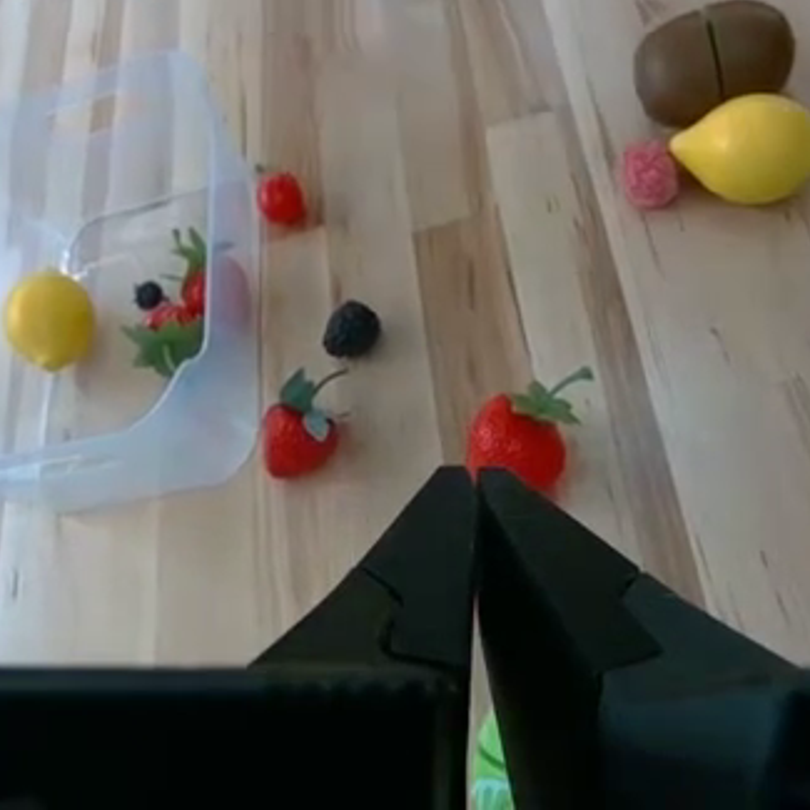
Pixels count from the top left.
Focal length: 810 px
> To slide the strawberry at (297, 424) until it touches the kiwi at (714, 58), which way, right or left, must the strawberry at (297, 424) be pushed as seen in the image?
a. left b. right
b.
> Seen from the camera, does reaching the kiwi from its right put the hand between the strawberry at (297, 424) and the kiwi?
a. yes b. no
b.
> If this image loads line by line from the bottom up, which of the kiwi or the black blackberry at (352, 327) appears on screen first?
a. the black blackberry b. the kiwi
a.
